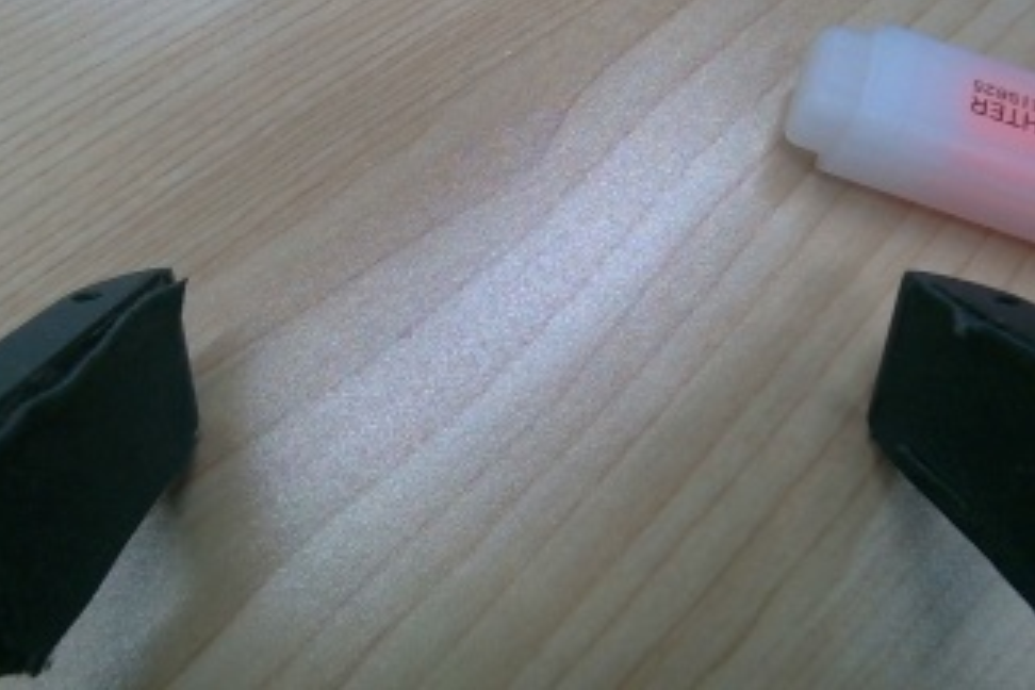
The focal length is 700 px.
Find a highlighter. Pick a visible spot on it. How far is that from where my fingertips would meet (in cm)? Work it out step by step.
Where the fingertips would meet: at (550, 319), depth ≈ 11.2 cm
Highlighter: at (985, 138), depth ≈ 9.9 cm
Forward = object depth − fingertip depth = 9.9 − 11.2 = -1.3 cm
Right of the fingertips ≈ 6.1 cm
Down from the fingertips ≈ -2.6 cm
Distance = √(forward² + right² + down²) = √((-1.3)² + 6.1² + (-2.6)²) = 6.8 cm
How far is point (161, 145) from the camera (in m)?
0.11
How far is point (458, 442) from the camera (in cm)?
9.5
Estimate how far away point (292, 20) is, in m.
0.12
